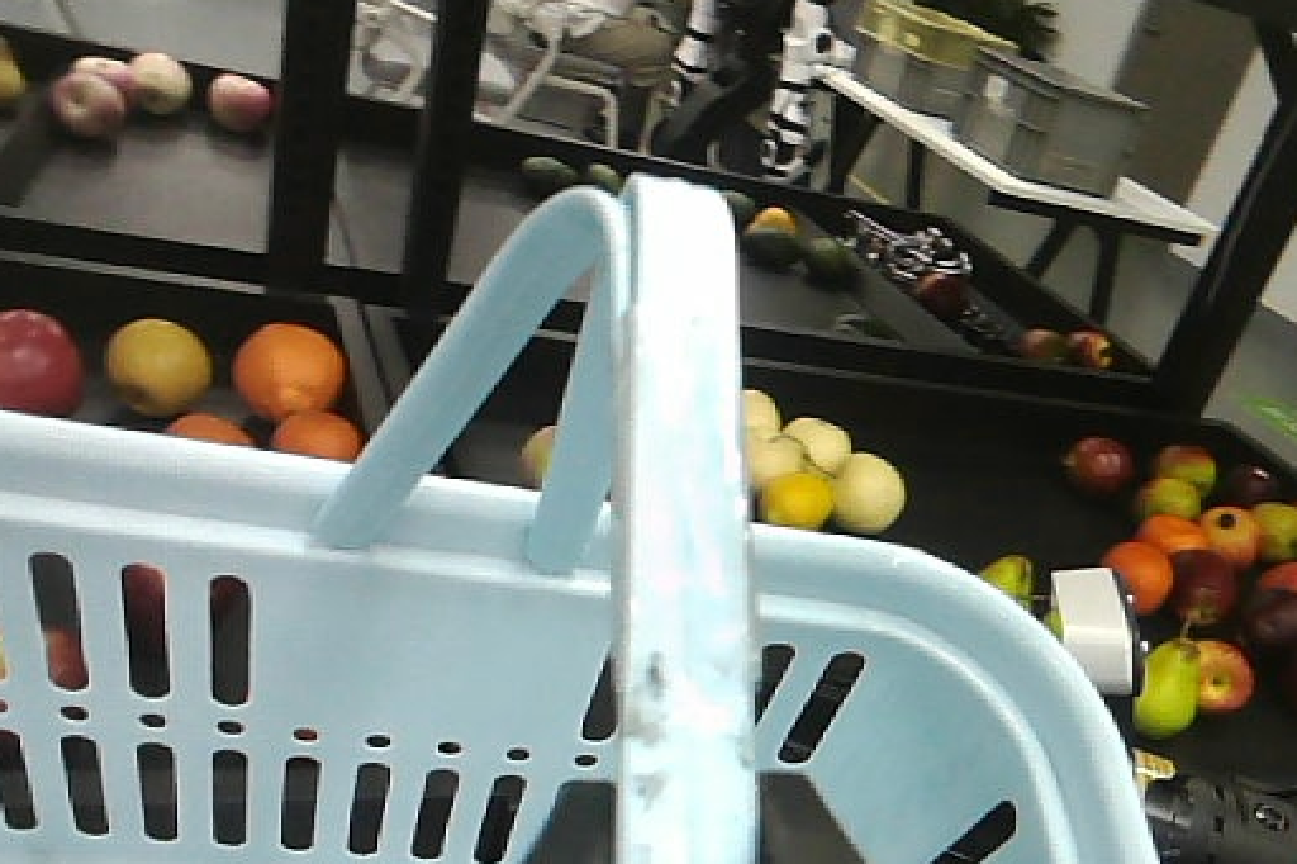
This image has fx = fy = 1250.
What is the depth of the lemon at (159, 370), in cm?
102.9
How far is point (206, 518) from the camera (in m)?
0.235
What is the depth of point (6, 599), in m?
0.244
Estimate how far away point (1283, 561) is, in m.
1.434
